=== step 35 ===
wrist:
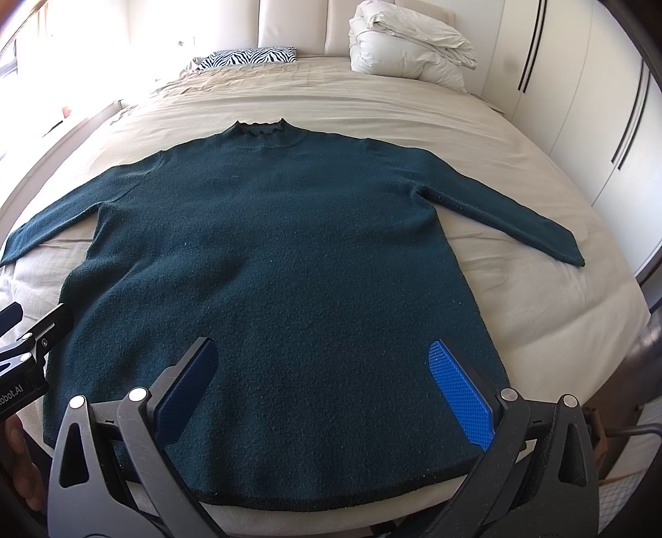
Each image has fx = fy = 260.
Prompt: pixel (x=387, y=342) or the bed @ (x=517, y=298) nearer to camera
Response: pixel (x=387, y=342)

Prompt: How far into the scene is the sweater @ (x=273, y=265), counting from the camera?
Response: ~0.275m

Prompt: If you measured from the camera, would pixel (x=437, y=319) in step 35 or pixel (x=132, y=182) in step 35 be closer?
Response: pixel (x=437, y=319) in step 35

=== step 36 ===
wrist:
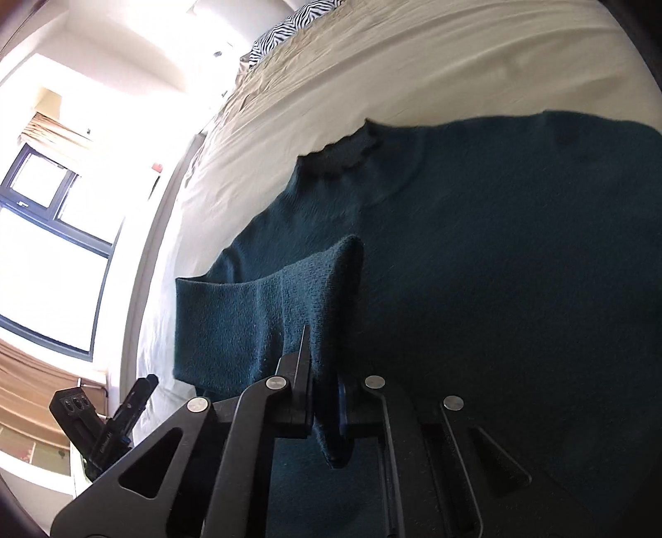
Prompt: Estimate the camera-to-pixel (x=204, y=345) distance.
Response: ~0.273m

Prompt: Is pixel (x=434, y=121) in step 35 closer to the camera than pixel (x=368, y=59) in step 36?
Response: no

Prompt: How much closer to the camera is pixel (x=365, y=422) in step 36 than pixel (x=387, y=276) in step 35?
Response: 0.203m

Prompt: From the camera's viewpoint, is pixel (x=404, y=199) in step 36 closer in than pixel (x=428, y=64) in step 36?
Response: yes

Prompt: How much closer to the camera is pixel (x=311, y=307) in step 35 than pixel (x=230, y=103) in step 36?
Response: 0.706m

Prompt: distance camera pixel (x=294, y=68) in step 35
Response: ~1.002m

